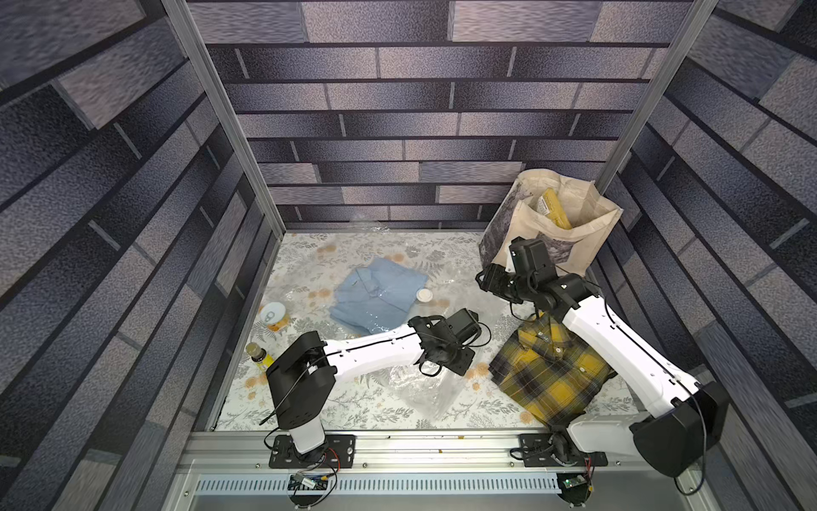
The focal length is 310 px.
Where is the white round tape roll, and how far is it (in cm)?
(272, 313), 93.4 cm
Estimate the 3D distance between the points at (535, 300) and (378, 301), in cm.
56.5
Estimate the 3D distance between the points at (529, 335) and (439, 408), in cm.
32.9
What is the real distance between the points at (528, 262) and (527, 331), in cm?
37.9
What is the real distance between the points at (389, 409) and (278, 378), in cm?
42.5
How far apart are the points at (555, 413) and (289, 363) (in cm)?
65.9
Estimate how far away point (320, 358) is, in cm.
45.3
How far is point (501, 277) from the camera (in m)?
0.698
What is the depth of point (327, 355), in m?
0.463
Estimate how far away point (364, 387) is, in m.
0.856
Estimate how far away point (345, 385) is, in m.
0.862
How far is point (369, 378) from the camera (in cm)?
87.2
